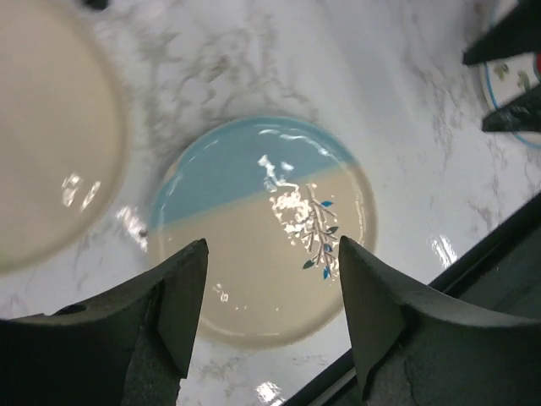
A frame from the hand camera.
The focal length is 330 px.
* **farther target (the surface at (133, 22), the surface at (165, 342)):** surface at (133, 22)
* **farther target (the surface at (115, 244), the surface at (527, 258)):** surface at (527, 258)
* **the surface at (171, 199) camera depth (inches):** 10.8
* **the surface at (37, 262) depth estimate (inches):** 9.8
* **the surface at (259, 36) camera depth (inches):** 11.0
